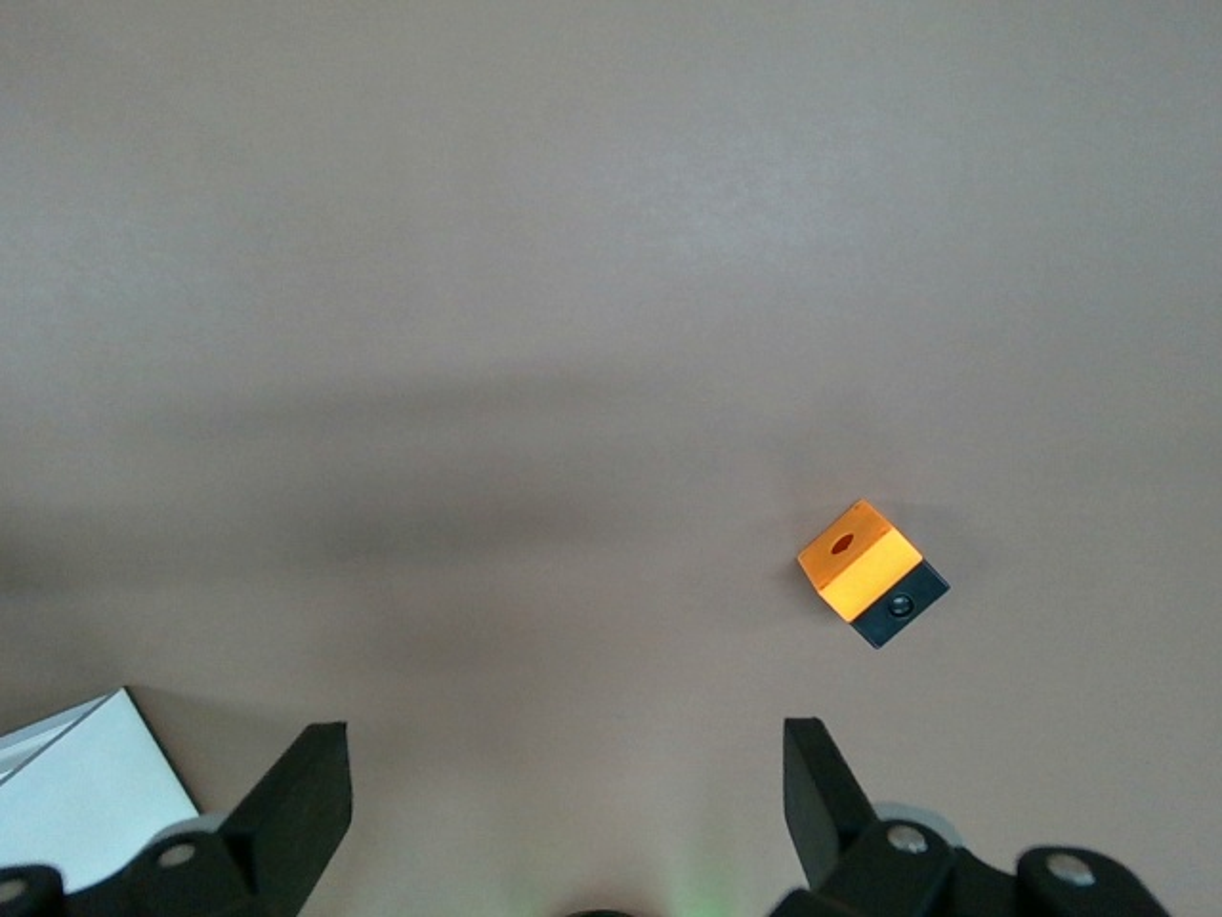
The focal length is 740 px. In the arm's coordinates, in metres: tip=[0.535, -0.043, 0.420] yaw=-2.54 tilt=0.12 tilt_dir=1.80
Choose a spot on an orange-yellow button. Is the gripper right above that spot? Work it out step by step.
Orange-yellow button: pixel (860, 558)
Spot straight below the gripper: (618, 417)
Gap right in the image ≈ 0.172 m
Gap up in the image ≈ -0.091 m
Image right, in the arm's axes = (cos(yaw), sin(yaw)) = (cos(-2.54), sin(-2.54)) = (-0.824, -0.566)
Image up, in the arm's axes = (-sin(yaw), cos(yaw)) = (0.566, -0.824)
Move = gap right · image right + gap up · image up = 0.172 · (-0.824, -0.566) + (-0.091) · (0.566, -0.824) = (-0.193, -0.022) m
Goal = tip + move = (0.535, -0.043) + (-0.193, -0.022) = (0.342, -0.065) m
Length of the move = √((-0.193)² + (-0.022)²) = 0.194 m
Lined up (within 0.02 m)? 0.194 ≥ 0.02, so no
